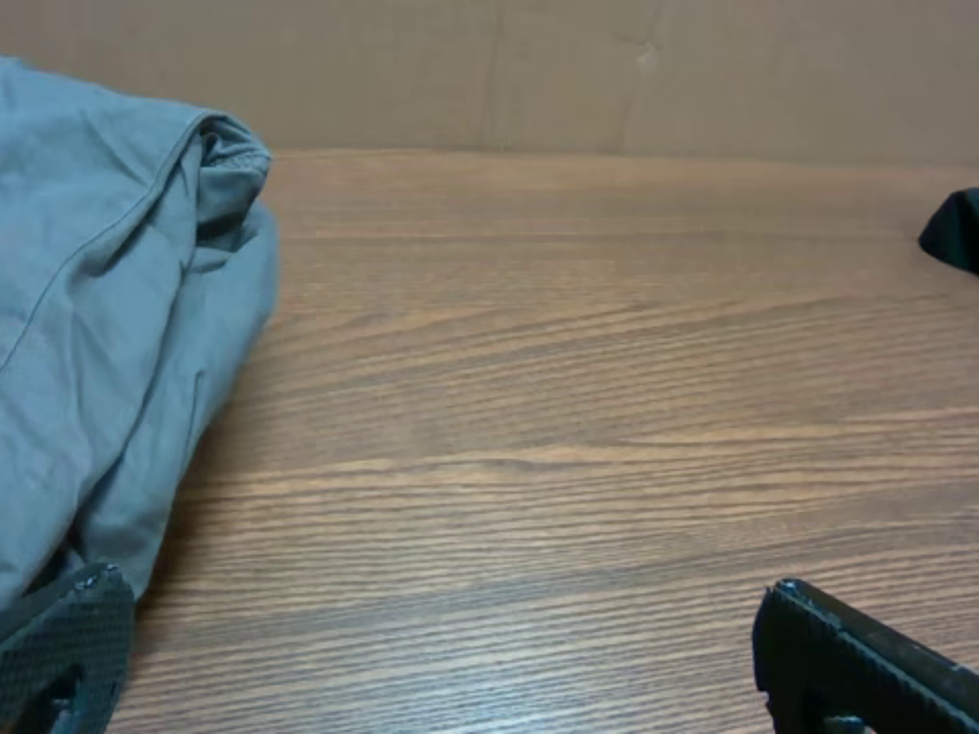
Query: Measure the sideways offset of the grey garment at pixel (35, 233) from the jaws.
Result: left 130 mm
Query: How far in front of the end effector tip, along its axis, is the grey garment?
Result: roughly 133 mm
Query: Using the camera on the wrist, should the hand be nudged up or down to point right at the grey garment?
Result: up
